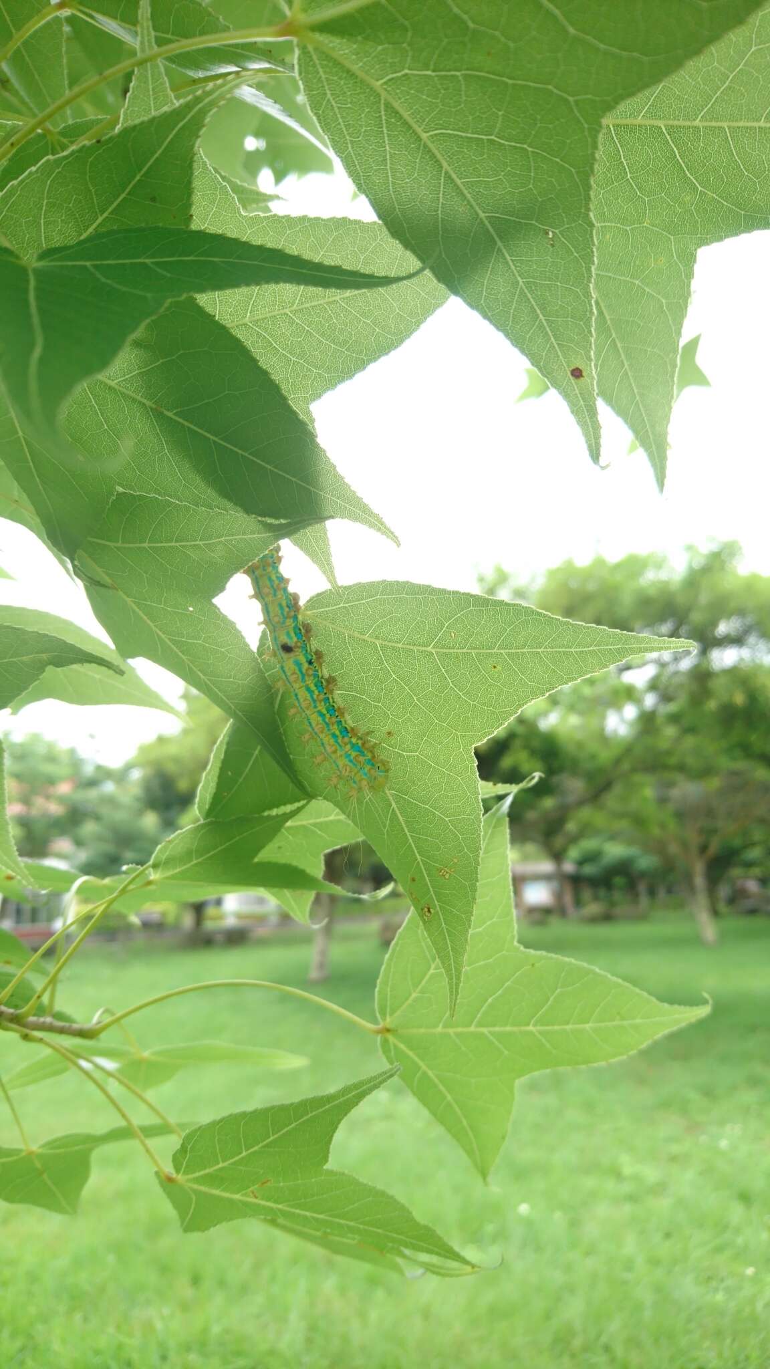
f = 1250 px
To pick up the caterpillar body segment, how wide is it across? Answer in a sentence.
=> The real-world width of the caterpillar body segment is close to 0.7cm.
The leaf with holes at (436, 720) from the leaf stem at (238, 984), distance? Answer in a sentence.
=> The Euclidean distance from the leaf with holes at (436, 720) to the leaf stem at (238, 984) measures 9.4cm.
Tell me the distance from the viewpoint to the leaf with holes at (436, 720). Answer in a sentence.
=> The camera is separated from the leaf with holes at (436, 720) by 21.2cm.
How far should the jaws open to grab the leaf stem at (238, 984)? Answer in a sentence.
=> The span of the leaf stem at (238, 984) from edge to edge is 0.2cm.
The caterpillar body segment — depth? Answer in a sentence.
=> Relative to the camera, the caterpillar body segment sits at a depth of 21.3cm.
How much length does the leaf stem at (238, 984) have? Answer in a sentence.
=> Measured end to end, the leaf stem at (238, 984) is approximately 6.0cm.
